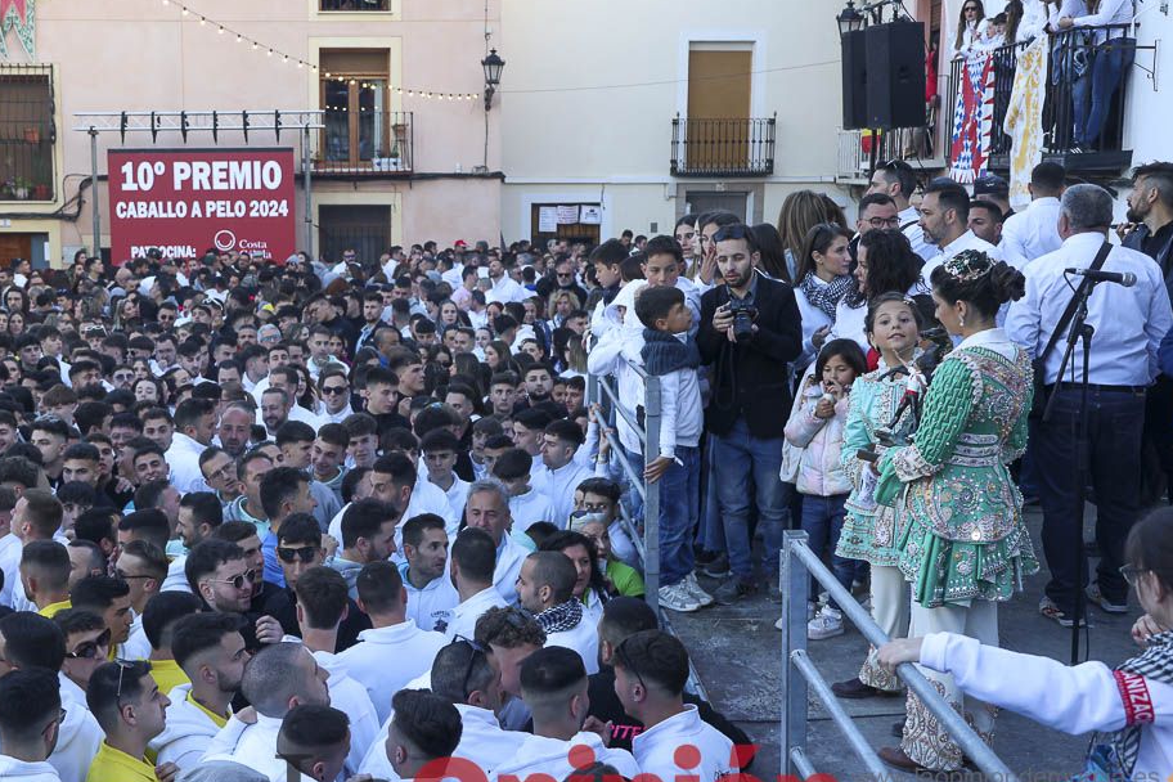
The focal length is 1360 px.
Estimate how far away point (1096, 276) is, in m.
4.676
